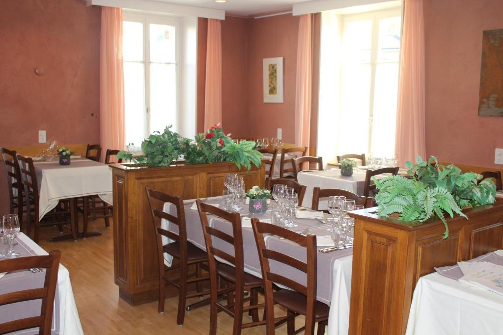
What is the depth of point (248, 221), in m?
3.283
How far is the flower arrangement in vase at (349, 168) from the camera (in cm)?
551.6
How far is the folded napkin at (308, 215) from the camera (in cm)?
345.5
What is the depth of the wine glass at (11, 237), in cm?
253.7
